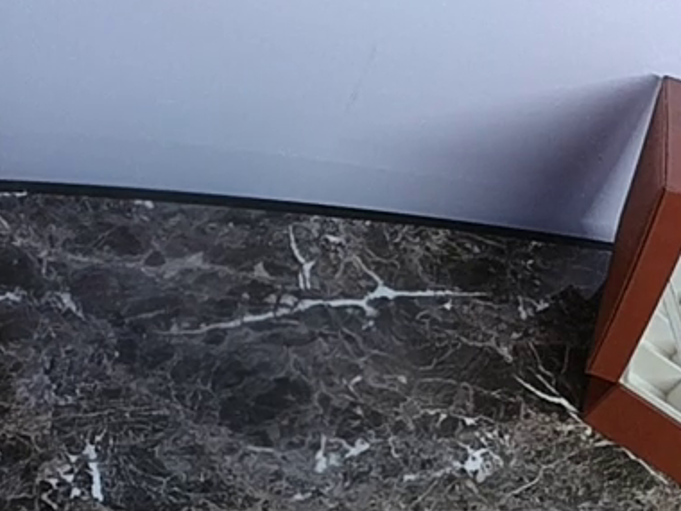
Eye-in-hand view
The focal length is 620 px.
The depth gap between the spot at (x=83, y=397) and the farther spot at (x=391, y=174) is 0.19 m.
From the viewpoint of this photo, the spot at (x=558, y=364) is 0.51 m away.
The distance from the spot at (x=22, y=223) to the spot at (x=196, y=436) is 0.23 m.
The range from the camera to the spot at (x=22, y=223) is 0.46 m.
